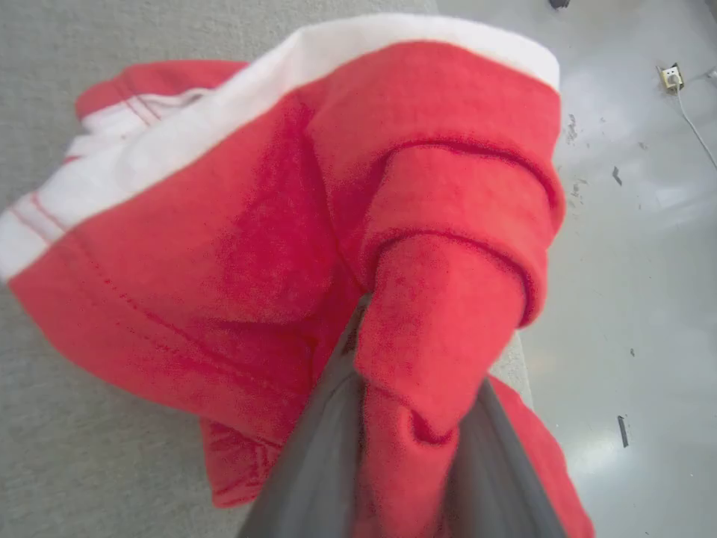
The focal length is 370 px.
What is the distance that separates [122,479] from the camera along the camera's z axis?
0.11 m

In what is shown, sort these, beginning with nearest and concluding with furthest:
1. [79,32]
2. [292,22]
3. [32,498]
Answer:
[32,498] < [79,32] < [292,22]

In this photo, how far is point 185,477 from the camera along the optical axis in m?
0.12

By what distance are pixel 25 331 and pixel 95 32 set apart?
0.339 ft

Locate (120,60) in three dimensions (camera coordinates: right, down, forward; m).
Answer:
(-0.084, -0.074, 0.133)

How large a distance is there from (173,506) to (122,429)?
0.03 metres

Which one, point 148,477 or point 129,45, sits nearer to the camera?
point 148,477

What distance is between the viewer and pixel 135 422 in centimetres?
11.3

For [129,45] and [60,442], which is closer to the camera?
[60,442]

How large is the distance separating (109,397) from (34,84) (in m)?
0.10

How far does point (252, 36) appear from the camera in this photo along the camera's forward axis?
0.531 ft

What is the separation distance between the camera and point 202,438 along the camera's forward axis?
0.393 feet

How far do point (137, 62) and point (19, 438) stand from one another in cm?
12.5

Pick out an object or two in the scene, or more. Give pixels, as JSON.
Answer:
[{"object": "pale glossy floor", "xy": [627, 313]}, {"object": "garment", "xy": [223, 247]}]

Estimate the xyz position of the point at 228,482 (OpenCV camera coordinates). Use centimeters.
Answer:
(-4.1, 6.7, 11.9)

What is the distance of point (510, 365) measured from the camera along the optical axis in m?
0.23

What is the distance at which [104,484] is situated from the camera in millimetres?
107

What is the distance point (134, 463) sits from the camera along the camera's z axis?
11.1 centimetres
